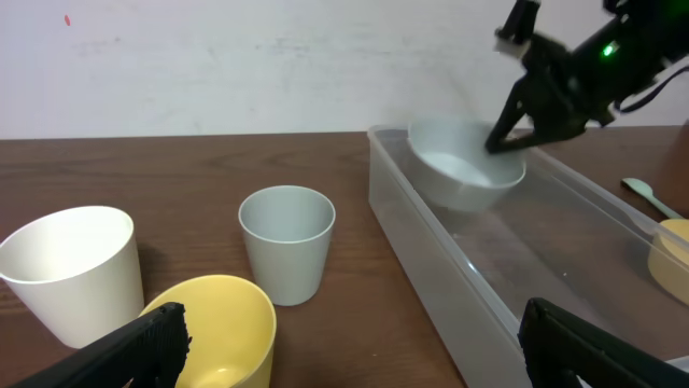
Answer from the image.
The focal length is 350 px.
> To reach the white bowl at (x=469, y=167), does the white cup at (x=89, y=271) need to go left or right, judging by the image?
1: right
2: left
1
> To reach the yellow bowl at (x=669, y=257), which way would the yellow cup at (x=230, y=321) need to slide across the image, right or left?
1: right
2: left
1
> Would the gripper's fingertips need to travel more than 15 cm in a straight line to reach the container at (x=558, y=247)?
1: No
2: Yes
2
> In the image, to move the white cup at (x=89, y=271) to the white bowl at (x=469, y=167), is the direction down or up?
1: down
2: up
2
